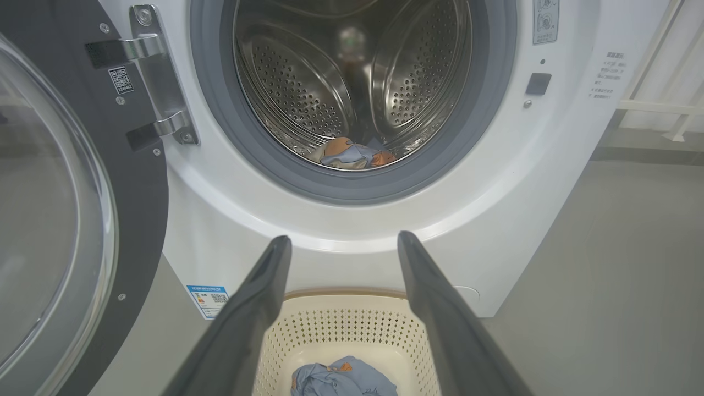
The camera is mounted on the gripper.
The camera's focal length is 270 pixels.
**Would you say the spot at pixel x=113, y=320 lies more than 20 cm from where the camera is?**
yes

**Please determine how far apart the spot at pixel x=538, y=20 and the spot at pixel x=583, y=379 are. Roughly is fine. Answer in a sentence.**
Going straight from the spot at pixel x=538, y=20 to the spot at pixel x=583, y=379 covers 54 cm.

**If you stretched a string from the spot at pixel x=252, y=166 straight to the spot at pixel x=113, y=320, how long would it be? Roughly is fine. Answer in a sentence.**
The real-world distance between the spot at pixel x=252, y=166 and the spot at pixel x=113, y=320 is approximately 20 cm.

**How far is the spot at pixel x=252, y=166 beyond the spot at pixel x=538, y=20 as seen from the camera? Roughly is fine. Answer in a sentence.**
Relative to the camera, the spot at pixel x=252, y=166 is deeper than the spot at pixel x=538, y=20 by 9 cm.

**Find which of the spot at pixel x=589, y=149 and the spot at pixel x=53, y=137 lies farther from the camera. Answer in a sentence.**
Looking at the spot at pixel x=589, y=149 and the spot at pixel x=53, y=137, the one further back is the spot at pixel x=589, y=149.

